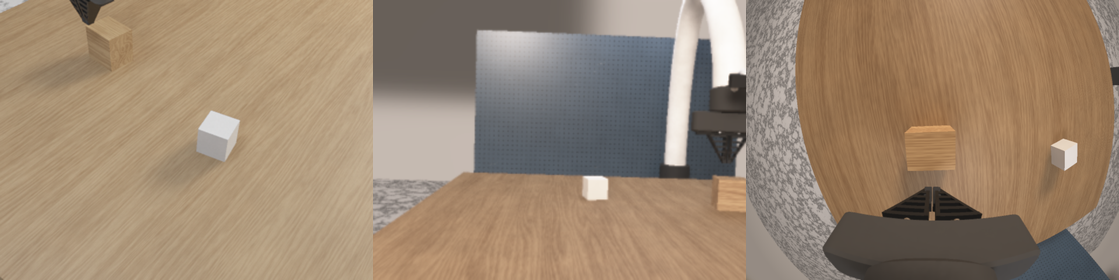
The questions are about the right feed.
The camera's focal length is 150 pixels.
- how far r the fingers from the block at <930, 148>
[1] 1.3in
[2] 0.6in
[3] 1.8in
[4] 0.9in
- [3]
